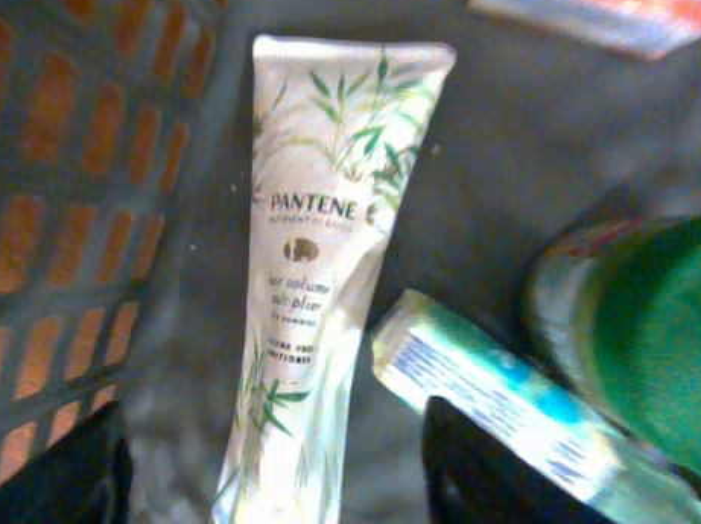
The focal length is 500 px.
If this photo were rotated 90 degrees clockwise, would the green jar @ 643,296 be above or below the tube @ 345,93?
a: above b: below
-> b
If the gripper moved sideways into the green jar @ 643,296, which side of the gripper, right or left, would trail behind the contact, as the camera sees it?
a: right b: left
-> b
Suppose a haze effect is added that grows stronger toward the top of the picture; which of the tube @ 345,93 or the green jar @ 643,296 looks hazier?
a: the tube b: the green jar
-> a
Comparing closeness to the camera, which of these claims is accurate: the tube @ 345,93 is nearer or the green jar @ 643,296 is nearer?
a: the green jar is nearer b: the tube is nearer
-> a
